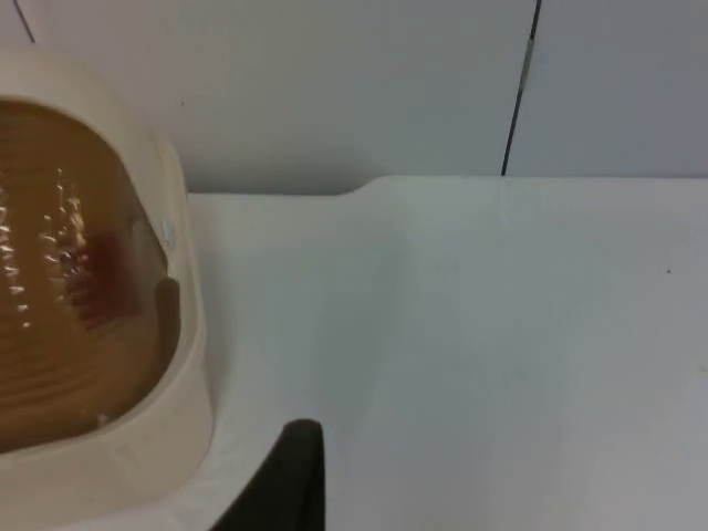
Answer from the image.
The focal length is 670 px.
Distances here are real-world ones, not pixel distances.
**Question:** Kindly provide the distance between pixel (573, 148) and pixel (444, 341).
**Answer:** Roughly 22.7 centimetres in a straight line.

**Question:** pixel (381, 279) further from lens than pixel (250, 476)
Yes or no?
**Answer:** Yes

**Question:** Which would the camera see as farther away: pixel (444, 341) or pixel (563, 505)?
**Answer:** That's pixel (444, 341).

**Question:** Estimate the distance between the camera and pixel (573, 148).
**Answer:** I'd estimate 61.4 centimetres.

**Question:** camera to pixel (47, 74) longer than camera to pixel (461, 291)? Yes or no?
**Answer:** No

